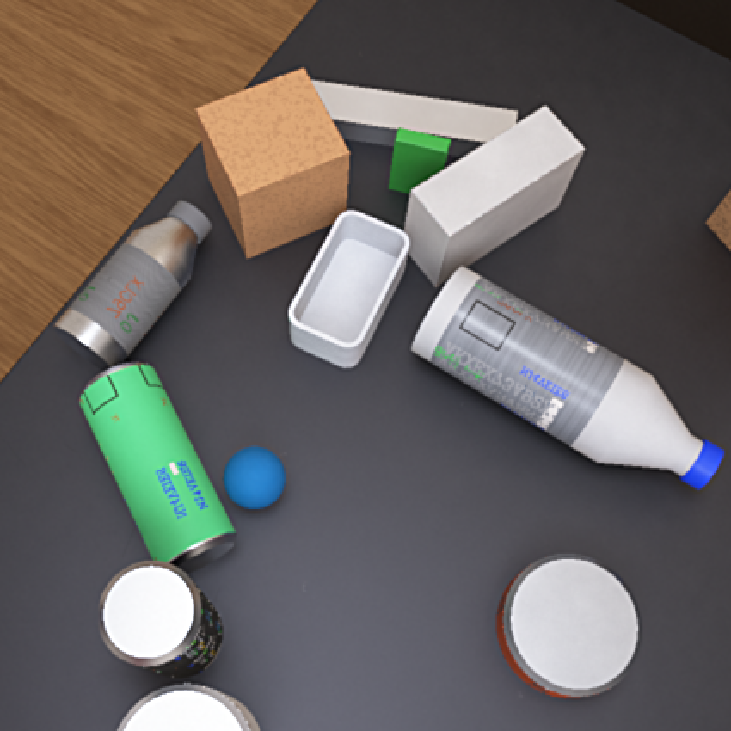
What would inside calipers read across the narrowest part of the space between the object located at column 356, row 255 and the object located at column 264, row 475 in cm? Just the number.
8.0
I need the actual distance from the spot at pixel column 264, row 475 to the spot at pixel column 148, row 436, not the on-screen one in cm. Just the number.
7.6
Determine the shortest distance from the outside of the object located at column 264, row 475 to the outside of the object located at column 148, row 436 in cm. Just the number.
0.7
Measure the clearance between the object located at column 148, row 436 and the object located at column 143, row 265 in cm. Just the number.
0.8
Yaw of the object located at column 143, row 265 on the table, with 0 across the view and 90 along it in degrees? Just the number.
56
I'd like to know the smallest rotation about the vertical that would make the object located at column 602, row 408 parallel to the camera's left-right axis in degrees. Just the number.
32
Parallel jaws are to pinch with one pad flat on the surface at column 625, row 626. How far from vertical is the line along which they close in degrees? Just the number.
0
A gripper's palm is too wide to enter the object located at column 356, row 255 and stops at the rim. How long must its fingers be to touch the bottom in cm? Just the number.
3.7
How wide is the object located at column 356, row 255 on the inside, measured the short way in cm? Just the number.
4.8
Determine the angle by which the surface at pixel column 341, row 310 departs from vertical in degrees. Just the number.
90
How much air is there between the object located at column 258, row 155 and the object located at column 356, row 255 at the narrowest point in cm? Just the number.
1.4
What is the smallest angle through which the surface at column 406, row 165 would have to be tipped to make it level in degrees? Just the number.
90
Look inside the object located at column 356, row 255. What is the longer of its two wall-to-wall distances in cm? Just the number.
9.0
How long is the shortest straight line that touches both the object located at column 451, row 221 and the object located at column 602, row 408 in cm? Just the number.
1.1
